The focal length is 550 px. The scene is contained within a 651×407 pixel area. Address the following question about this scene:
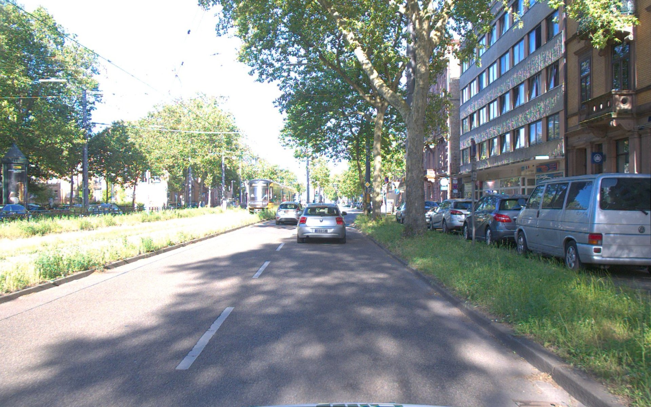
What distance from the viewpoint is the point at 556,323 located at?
19.6 feet

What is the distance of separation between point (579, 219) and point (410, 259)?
170 inches

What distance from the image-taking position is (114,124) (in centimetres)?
6175

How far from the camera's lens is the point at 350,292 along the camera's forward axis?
31.0 ft

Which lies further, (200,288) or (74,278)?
(74,278)

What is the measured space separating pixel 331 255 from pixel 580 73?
19.4 metres

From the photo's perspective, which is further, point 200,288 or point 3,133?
point 3,133

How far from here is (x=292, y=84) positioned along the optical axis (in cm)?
3798

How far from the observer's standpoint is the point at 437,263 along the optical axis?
11.3m

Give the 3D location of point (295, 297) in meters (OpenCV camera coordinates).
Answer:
(-0.57, 1.50, 8.86)

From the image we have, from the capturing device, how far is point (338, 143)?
47.2m

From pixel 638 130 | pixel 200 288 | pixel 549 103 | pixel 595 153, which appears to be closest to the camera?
pixel 200 288

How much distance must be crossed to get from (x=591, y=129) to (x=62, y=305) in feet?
78.3

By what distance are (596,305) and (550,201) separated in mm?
5569

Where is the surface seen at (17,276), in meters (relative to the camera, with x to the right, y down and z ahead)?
(-5.10, 1.19, 8.90)

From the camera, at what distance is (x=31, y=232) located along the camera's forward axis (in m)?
21.4

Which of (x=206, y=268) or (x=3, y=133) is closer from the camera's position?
(x=206, y=268)

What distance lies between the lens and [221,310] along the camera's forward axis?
25.5 feet

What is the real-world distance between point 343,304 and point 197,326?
7.81 ft

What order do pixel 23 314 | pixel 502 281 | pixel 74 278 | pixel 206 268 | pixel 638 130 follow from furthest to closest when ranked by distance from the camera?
pixel 638 130 → pixel 206 268 → pixel 74 278 → pixel 502 281 → pixel 23 314

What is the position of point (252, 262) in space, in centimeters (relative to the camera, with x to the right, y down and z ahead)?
(-197, 149, 1377)

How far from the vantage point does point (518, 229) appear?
13897mm

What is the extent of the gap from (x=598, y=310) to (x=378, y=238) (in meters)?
14.5
